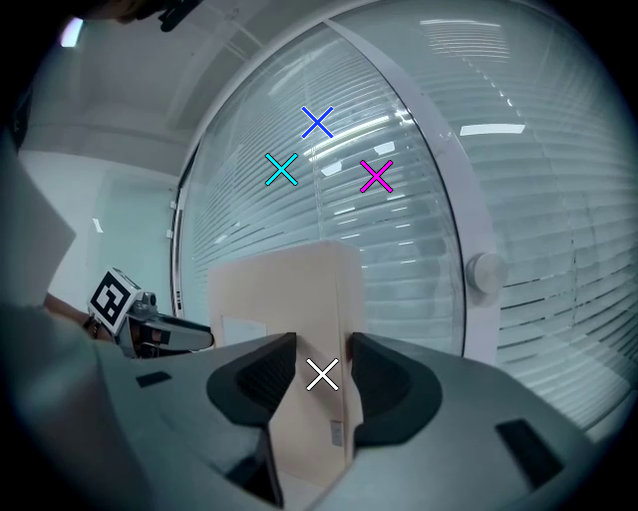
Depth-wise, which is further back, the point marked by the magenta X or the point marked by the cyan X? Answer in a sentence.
Between the point marked by the magenta X and the point marked by the cyan X, the one lying at greater depth is the point marked by the cyan X.
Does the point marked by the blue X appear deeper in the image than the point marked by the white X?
Yes.
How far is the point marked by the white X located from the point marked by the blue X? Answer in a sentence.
Taking depth into account, the point marked by the white X and the point marked by the blue X are 0.360 m apart.
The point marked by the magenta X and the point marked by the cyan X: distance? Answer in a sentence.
The actual distance between the point marked by the magenta X and the point marked by the cyan X is close to 0.188 m.
